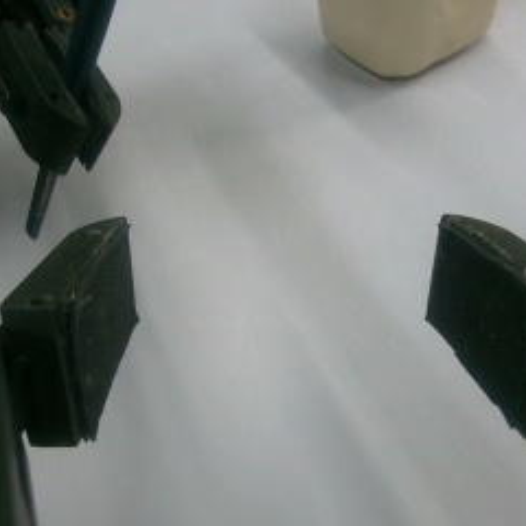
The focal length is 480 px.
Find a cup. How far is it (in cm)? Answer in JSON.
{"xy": [406, 33], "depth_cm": 24.7}
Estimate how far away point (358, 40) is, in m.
0.270
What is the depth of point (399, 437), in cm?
16.6
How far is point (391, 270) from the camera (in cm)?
20.5
